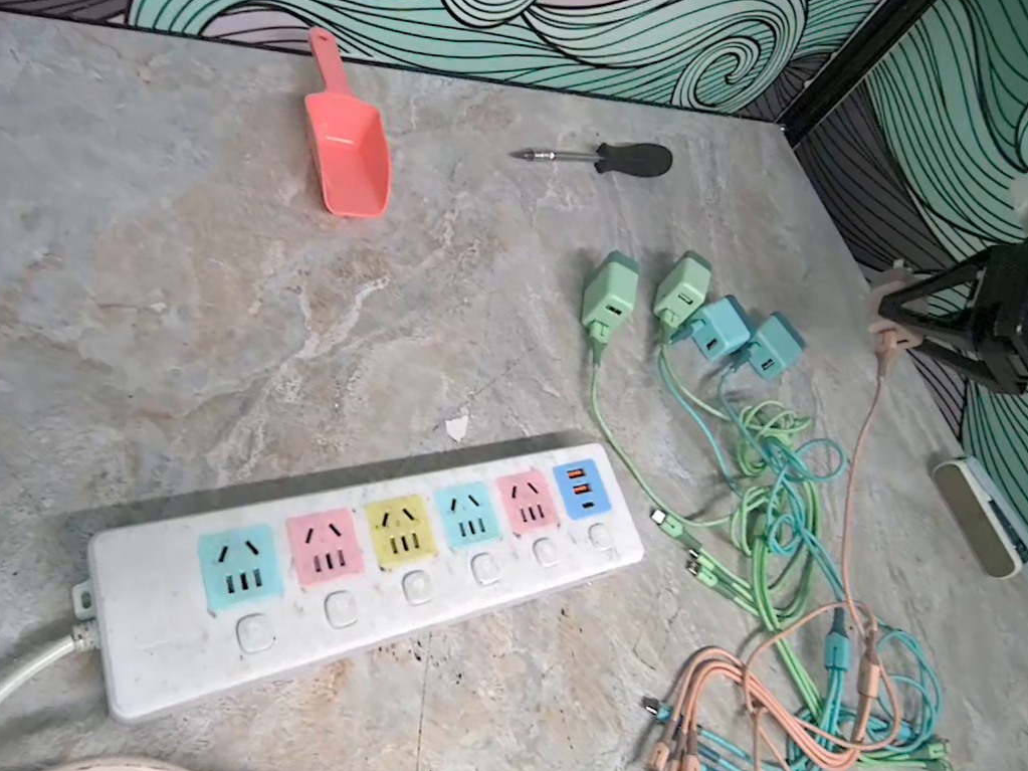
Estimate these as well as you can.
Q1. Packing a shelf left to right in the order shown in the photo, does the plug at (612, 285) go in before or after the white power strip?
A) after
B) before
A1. A) after

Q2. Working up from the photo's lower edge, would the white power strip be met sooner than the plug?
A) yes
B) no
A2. A) yes

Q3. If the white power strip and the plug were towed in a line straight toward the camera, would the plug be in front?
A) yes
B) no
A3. B) no

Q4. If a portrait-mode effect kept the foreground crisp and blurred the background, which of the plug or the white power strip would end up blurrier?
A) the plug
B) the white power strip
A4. A) the plug

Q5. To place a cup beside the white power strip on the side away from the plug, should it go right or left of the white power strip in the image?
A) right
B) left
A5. B) left

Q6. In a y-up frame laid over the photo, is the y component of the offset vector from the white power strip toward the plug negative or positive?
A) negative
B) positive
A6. B) positive

